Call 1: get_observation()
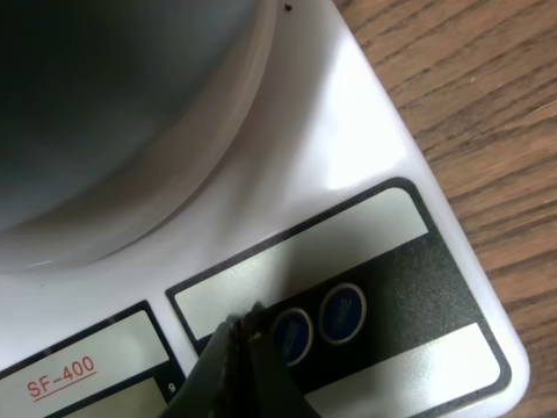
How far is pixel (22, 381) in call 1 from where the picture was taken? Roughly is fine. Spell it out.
Ten centimetres
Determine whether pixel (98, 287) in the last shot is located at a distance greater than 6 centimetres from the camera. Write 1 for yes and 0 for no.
1
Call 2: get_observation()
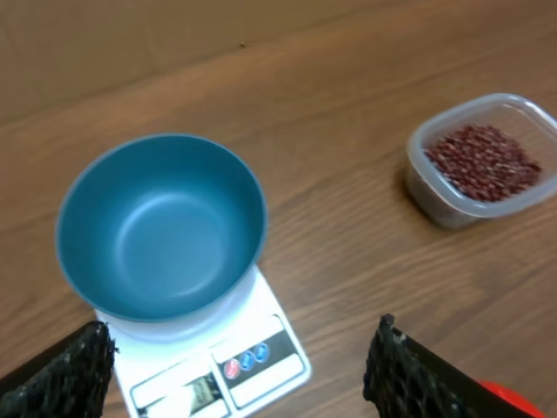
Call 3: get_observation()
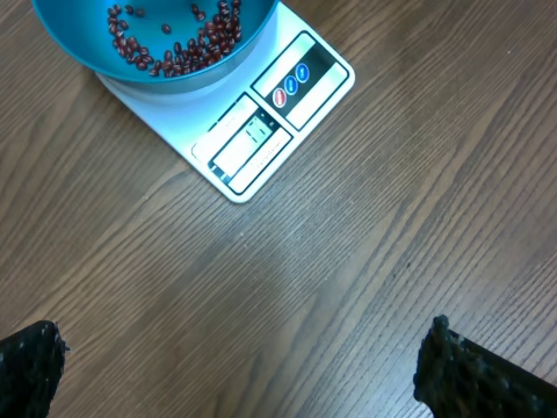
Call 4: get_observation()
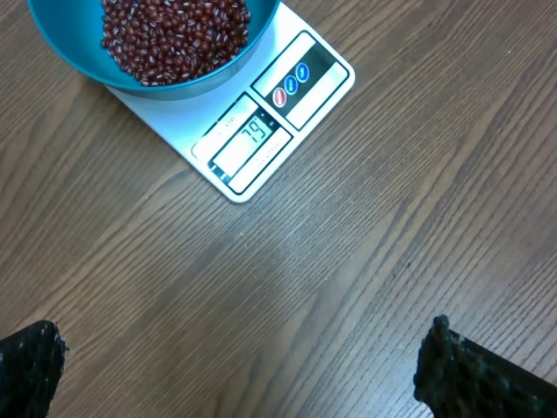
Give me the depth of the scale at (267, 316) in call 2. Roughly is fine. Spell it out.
Thirty-four centimetres
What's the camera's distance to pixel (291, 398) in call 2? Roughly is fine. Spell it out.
Thirty-three centimetres
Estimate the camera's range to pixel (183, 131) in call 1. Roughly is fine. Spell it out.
Nine centimetres
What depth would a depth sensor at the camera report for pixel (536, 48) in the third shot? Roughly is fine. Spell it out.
Thirty-six centimetres
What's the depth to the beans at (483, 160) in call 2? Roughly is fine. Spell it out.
Forty-two centimetres
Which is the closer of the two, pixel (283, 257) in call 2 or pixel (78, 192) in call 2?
Pixel (78, 192) in call 2
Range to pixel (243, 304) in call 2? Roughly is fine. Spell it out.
Thirty-four centimetres
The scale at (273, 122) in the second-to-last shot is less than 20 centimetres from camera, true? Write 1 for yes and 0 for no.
0
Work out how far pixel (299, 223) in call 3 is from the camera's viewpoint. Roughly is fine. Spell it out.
Thirty-three centimetres
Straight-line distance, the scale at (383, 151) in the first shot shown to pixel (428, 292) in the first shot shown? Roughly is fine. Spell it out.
Four centimetres
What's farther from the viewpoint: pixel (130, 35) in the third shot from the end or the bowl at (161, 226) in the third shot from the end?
Pixel (130, 35) in the third shot from the end
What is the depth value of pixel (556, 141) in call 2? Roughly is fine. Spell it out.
Forty-one centimetres
